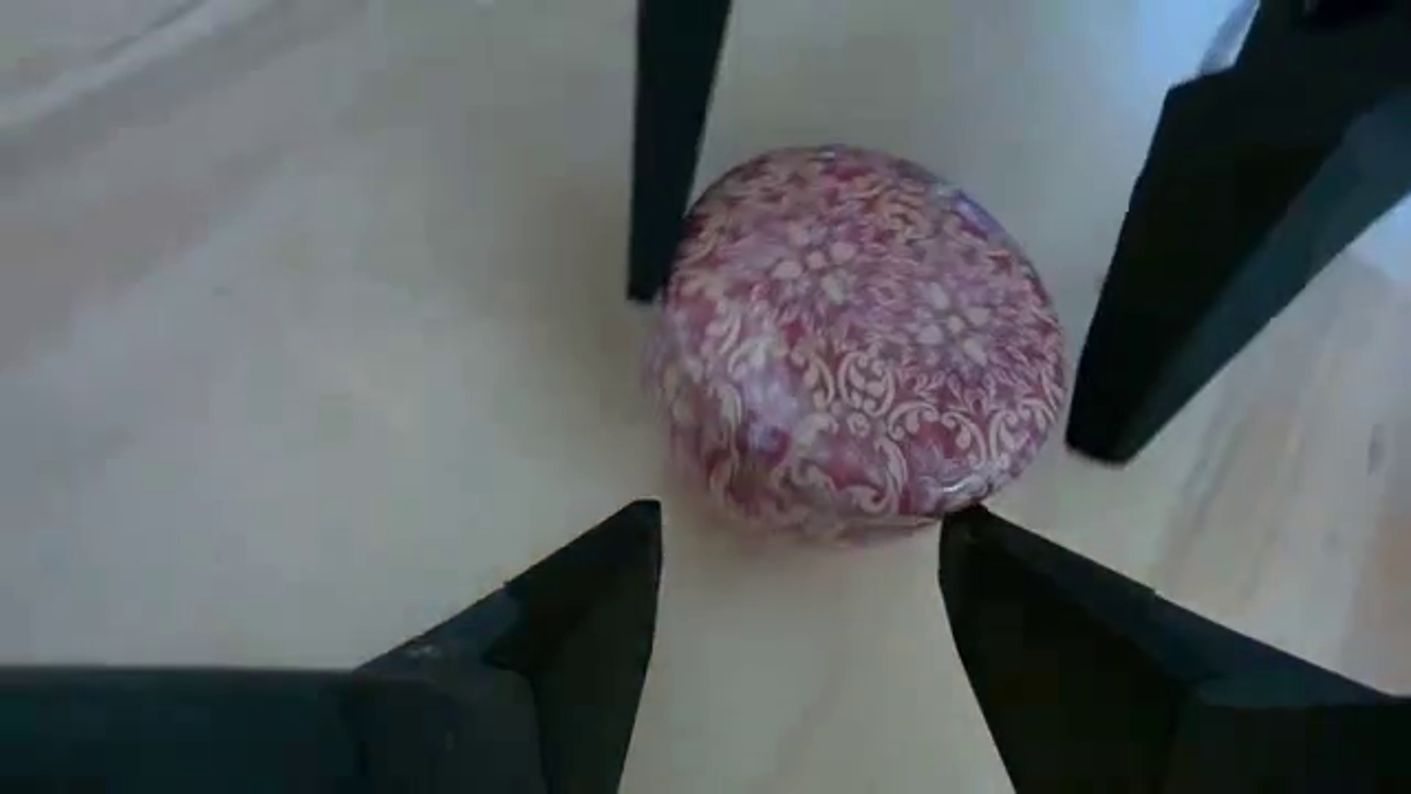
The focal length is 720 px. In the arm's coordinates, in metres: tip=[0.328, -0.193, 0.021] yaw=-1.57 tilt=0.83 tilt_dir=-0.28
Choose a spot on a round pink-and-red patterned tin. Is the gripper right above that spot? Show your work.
Round pink-and-red patterned tin: at (860, 331)
Spot straight below the gripper: (778, 531)
Error right in the picture ~ 0.005 m
Error up in the picture ~ 0.023 m
Picture right, in the arm's axes = (cos(yaw), sin(yaw)) = (cos(-1.57), sin(-1.57)) = (0.001, -1.000)
Picture up, in the arm's axes = (-sin(yaw), cos(yaw)) = (1.000, 0.001)
Move = error right * picture right + error up * picture up = 0.005 * (0.001, -1.000) + 0.023 * (1.000, 0.001) = (0.023, -0.005) m
New position = tip + move = (0.328, -0.193) + (0.023, -0.005) = (0.351, -0.198) m
Distance to move = sqrt(0.023**2 + (-0.005)**2) = 0.024 m
Lined up (within 0.02 m)? 0.024 >= 0.02, so no
